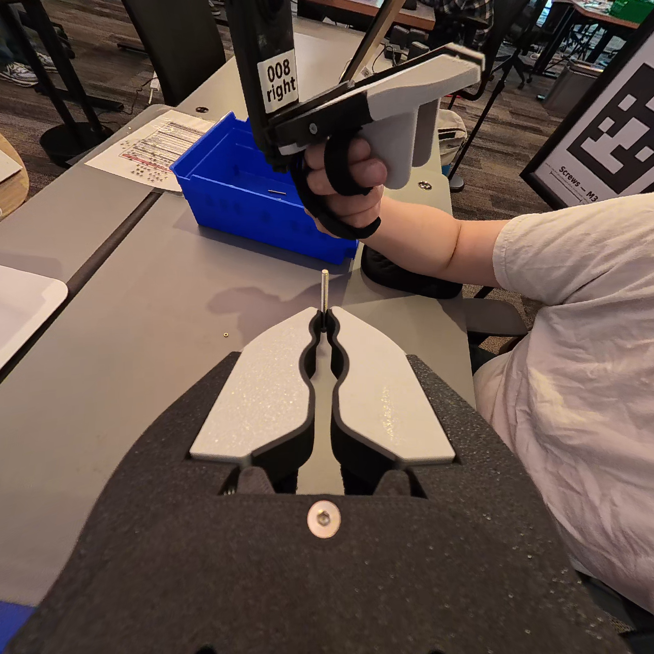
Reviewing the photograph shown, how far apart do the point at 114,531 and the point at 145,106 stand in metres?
2.85

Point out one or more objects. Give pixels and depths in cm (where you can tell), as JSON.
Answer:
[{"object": "blue bin", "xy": [226, 184]}, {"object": "small brass nut", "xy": [226, 334], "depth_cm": 38.3}, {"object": "framed marker sign", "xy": [601, 124], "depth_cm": 55.1}, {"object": "white tray", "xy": [21, 304], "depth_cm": 35.8}, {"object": "grey table", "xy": [141, 318], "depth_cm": 37.7}]

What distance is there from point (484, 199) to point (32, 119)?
3036 millimetres

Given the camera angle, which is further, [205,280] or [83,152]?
[83,152]

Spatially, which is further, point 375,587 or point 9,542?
point 9,542

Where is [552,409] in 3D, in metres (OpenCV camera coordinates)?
(0.279, 0.102, 0.339)

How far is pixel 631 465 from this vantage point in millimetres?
268

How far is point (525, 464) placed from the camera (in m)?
0.37

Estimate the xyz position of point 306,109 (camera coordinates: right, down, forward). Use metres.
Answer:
(-0.015, -0.151, 0.190)

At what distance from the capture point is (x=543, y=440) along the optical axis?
1.155 ft

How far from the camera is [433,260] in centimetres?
42.6

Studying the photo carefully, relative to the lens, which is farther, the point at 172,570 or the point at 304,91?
the point at 304,91

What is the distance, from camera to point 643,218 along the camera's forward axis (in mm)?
276

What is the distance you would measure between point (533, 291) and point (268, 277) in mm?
383

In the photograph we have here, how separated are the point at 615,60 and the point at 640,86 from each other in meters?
0.07

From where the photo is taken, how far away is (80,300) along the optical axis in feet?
1.23

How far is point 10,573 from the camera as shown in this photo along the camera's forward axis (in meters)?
0.24

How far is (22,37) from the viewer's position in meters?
1.21
